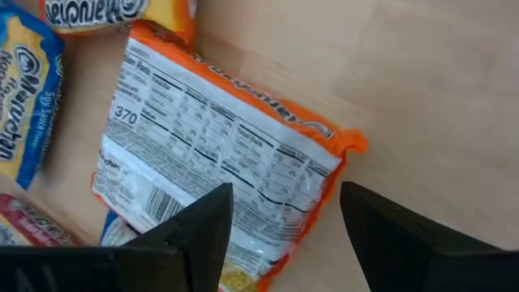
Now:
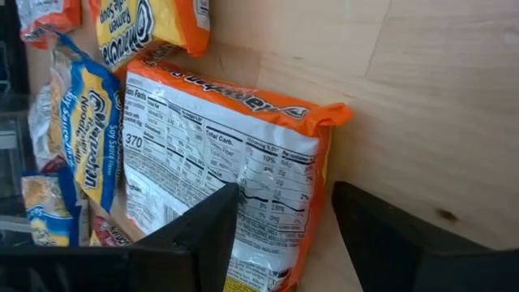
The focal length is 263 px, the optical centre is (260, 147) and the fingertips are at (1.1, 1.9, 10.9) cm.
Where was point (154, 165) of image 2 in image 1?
[149, 146]
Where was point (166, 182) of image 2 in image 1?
[164, 167]
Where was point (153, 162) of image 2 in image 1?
[148, 143]
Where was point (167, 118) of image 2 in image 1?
[179, 102]
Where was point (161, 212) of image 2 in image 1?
[147, 193]
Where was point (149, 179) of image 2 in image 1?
[139, 159]
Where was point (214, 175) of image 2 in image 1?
[230, 170]
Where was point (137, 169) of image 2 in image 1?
[124, 146]
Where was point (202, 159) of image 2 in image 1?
[218, 153]
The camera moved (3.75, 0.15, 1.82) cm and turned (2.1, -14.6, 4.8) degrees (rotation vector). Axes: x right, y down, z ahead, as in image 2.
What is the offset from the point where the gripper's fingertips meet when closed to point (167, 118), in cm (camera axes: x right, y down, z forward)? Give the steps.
Match in image 1: (179, 102)
Lens distortion: small
With the camera's turn undone = (179, 102) rotated by (-2.1, 14.6, -4.8) degrees = (246, 118)
Disparity in x = 246 - 167 = 79 px
Pixels from centre = 246 - 260 = -14 px
Depth = (focal length * move right - pixels from centre * move ahead) / disparity = (263 * 3.75 - (-14) * 1.82) / 79 = (986.25 - (-25.48)) / 79 = 1011.73 / 79 = 12.8 cm
Right of the camera = (x - centre x) * depth / focal length = (167 - 260) * 12.8 / 263 = -4.5 cm
Down from the camera = (y - centre y) * depth / focal length = (118 - 147) * 12.8 / 263 = -1.4 cm
From the fingertips = (right, down, depth) - fingertips = (-4.5, -1.4, 12.8) - (1.1, 1.9, 10.9) = (-5.6, -3.3, 1.9) cm
Between the fingers? no
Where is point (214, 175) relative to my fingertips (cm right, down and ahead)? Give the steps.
Match in image 1: (230, 170)
Lens distortion: small
With the camera's turn undone = (230, 170) rotated by (-2.1, 14.6, -4.8) degrees = (300, 180)
Disparity in x = 300 - 214 = 86 px
Pixels from centre = 300 - 260 = 40 px
Depth = (focal length * move right - pixels from centre * move ahead) / disparity = (263 * 3.75 - 40 * 1.82) / 86 = (986.25 - 72.8) / 86 = 913.45 / 86 = 10.6 cm
Right of the camera = (x - centre x) * depth / focal length = (214 - 260) * 10.6 / 263 = -1.9 cm
Down from the camera = (y - centre y) * depth / focal length = (175 - 147) * 10.6 / 263 = 1.1 cm
From the fingertips = (right, down, depth) - fingertips = (-1.9, 1.1, 10.6) - (1.1, 1.9, 10.9) = (-3.0, -0.8, -0.3) cm
Between the fingers? maybe
